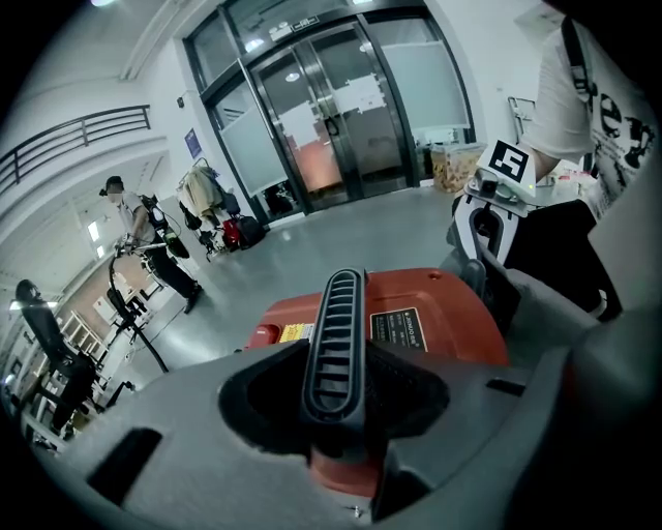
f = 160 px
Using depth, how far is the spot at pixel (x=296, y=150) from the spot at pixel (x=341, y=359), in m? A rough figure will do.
About 2.53 meters
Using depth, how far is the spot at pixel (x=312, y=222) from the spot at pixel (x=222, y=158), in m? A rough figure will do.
About 1.92 meters
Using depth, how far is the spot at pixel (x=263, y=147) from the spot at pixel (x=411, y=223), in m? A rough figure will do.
About 2.37 meters
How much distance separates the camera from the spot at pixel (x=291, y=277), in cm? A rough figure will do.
About 110 centimeters
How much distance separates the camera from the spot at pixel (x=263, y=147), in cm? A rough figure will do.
About 196 centimeters
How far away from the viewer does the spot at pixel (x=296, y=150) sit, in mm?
About 1923 millimeters
